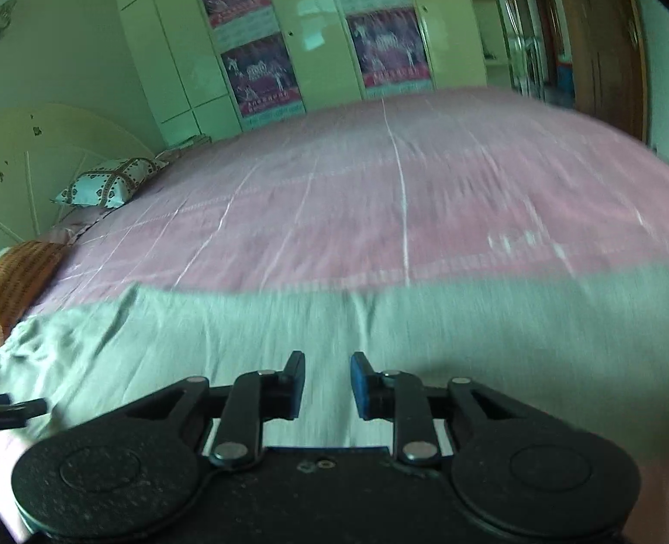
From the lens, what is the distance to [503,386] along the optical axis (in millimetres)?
156

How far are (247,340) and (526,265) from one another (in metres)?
0.235

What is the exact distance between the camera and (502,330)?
188 millimetres

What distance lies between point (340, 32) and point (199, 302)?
5.620 ft

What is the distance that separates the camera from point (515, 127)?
0.519m

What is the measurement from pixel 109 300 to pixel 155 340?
17.1 centimetres

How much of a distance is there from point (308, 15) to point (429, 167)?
1.541m

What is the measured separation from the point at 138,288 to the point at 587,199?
55.8cm

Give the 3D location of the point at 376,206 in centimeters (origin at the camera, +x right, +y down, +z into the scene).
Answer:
(5.1, -7.9, 38.1)

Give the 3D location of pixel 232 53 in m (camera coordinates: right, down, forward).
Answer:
(-0.571, -1.253, 1.457)

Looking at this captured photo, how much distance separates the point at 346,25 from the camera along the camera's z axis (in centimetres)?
135.4

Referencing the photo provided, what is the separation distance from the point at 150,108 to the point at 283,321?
2.114 meters

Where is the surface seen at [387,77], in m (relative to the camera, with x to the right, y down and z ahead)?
(0.296, -1.070, 1.520)

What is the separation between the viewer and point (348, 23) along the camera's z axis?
1344 mm

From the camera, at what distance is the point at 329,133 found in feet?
2.490

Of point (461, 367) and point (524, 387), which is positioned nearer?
point (524, 387)

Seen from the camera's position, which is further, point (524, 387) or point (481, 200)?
point (481, 200)

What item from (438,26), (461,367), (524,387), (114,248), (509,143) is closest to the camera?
(524,387)

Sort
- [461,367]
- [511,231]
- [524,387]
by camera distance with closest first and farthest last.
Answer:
[524,387] → [461,367] → [511,231]

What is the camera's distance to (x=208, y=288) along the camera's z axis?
1.105 feet

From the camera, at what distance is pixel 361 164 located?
0.510 metres

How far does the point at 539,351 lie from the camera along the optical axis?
0.544 feet

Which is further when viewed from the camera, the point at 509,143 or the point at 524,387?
the point at 509,143
